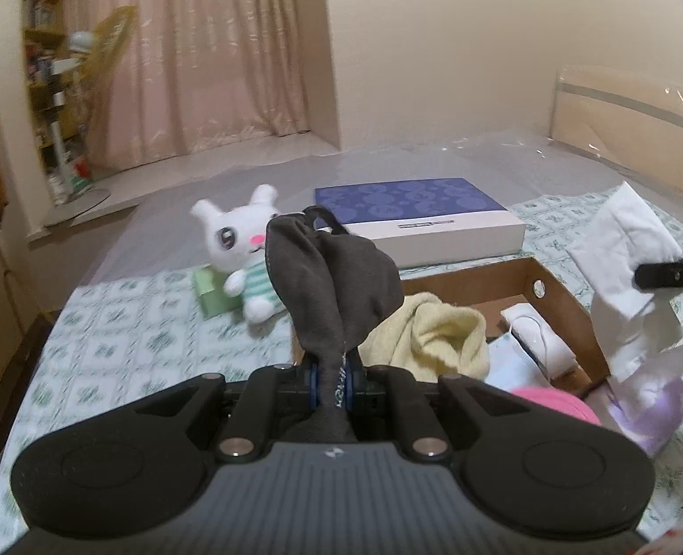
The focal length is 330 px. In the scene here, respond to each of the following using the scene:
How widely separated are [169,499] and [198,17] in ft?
6.924

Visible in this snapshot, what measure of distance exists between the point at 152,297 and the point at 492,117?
1.554 m

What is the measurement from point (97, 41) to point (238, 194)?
3.582 ft

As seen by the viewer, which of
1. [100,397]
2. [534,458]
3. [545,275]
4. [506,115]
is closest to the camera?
[534,458]

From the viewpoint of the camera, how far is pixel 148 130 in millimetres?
1567

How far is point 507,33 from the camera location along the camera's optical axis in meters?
1.106

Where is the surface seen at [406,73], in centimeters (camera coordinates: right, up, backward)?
(26.8, 82.4, -113.5)

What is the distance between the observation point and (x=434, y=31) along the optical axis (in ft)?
3.458

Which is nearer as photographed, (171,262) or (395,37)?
(171,262)

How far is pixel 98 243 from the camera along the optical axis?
109.3cm

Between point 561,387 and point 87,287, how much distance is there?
30.96 inches

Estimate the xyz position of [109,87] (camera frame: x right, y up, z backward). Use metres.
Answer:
(-1.351, 1.106, -1.326)

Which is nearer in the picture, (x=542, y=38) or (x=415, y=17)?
(x=415, y=17)

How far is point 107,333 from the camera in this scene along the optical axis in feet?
1.366

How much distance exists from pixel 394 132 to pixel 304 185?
0.593 m

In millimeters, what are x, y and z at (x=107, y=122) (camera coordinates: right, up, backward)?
(-1380, 913, -1431)

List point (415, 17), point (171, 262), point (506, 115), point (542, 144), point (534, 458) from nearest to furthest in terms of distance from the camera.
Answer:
point (534, 458)
point (171, 262)
point (415, 17)
point (542, 144)
point (506, 115)

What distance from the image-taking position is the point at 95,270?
57.7cm

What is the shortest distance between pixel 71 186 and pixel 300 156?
3.542ft

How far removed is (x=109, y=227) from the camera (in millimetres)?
1084

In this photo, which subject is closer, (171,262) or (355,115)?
(171,262)

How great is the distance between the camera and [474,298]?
424 mm

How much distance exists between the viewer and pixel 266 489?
0.154 feet
